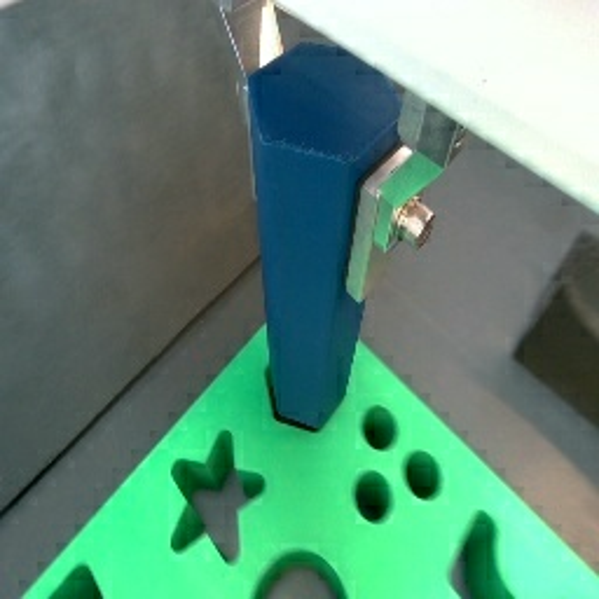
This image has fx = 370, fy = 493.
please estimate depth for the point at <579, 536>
Looks like 24.4 centimeters.
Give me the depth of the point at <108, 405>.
It's about 29.0 centimeters away.
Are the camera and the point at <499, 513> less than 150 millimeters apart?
No
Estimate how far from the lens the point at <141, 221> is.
29.1 centimeters or so.
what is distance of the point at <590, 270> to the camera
Close to 31.5 centimeters.
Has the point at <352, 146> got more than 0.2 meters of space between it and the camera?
No
